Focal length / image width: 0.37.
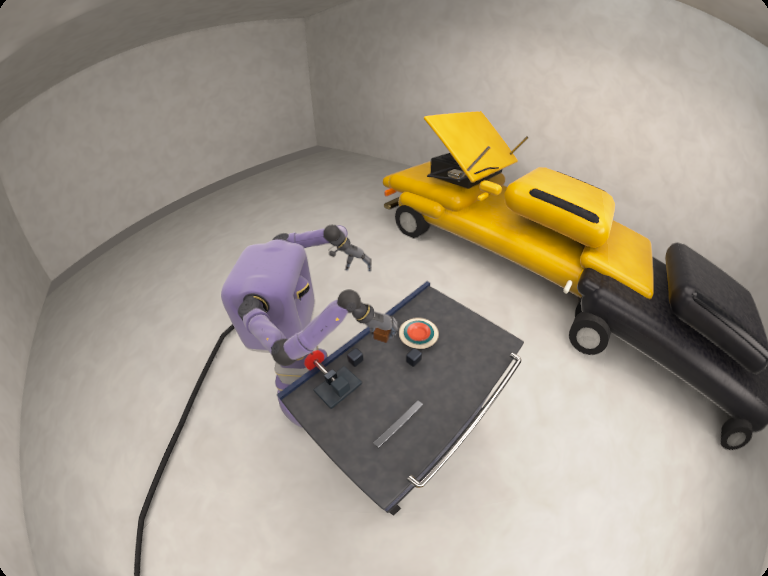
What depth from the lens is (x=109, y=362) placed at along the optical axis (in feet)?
7.427

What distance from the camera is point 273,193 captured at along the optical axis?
536.1 centimetres

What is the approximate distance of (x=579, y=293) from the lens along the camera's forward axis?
2.477 meters

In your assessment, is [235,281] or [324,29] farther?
[324,29]

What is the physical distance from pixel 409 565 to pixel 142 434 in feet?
8.121

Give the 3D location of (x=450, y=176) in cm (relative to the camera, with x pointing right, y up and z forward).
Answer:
(74.7, 125.3, 299.7)

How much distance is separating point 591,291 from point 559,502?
180.8 cm

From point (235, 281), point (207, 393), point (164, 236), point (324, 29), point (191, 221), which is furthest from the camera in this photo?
point (324, 29)

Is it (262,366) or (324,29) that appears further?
(324,29)

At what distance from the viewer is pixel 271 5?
379.8 cm

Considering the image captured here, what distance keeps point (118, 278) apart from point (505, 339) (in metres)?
5.737

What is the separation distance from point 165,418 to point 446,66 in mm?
6636

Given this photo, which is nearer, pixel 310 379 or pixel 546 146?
pixel 310 379

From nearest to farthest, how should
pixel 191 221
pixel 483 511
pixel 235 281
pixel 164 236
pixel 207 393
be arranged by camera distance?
pixel 235 281
pixel 483 511
pixel 207 393
pixel 164 236
pixel 191 221

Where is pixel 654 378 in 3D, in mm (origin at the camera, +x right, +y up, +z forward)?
(2835, -949, 1939)

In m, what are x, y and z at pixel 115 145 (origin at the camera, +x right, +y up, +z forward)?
(-6.262, 3.324, 3.966)

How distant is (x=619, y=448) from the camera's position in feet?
5.072

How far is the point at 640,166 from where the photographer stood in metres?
2.791

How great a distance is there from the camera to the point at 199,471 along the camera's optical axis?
5.223ft

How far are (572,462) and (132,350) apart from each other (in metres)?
4.562

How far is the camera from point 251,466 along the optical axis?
66.53 inches

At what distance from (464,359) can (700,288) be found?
8.021ft

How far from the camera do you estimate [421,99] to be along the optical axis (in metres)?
4.998
